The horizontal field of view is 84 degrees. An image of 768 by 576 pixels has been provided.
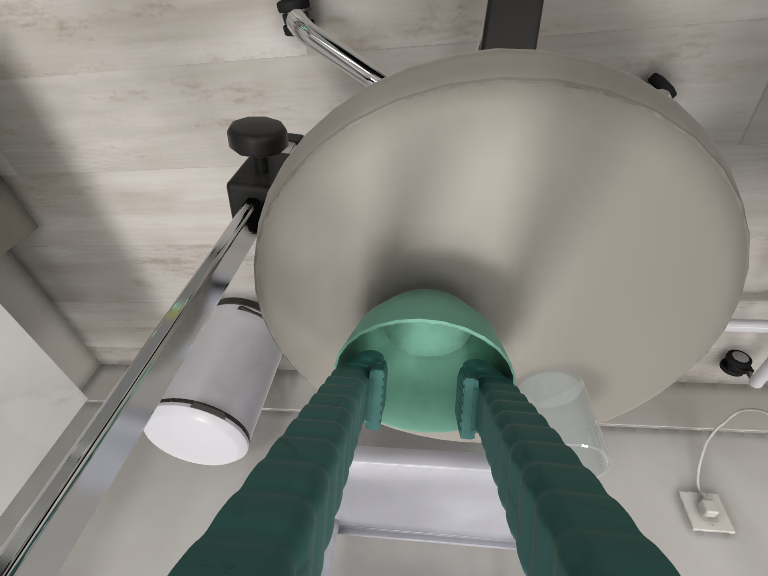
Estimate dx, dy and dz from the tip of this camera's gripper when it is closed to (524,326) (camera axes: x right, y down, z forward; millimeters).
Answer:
(82, -41, 35)

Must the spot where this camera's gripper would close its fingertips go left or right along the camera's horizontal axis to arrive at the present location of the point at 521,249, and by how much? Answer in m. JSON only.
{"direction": "right", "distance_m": 0.066}

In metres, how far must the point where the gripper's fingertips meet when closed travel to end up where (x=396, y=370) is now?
0.05

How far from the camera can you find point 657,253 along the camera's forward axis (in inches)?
11.03

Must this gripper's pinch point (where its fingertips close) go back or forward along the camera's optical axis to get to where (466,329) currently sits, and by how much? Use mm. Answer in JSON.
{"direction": "back", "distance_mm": 47}

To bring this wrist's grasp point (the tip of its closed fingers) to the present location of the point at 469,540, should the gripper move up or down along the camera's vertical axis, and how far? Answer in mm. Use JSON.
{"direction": "down", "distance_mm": 434}

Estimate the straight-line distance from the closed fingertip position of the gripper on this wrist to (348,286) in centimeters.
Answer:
9.5

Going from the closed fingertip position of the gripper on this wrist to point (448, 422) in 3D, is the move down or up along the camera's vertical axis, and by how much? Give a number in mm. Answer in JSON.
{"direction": "down", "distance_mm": 30}

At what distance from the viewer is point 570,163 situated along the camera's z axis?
0.25 m

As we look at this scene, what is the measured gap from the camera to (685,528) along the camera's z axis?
933 mm

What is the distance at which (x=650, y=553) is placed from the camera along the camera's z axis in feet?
0.30

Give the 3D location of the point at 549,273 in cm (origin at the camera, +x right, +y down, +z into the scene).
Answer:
(11.4, -1.0, 29.4)

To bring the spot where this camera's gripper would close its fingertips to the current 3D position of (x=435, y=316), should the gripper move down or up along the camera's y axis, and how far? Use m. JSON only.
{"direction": "up", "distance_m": 0.054}

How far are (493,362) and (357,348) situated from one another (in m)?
0.10

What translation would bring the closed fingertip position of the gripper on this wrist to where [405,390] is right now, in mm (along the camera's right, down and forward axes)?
(-9, 10, 44)

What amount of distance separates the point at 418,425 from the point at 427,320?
0.378ft

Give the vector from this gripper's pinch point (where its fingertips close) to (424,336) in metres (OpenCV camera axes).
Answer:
(0.006, -0.033, 0.037)

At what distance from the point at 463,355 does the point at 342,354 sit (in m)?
0.10

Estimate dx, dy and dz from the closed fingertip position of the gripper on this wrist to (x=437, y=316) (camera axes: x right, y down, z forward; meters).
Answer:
(0.006, -0.054, -0.044)

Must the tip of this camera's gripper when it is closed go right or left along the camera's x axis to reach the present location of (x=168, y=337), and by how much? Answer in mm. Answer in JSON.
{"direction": "left", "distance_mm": 178}
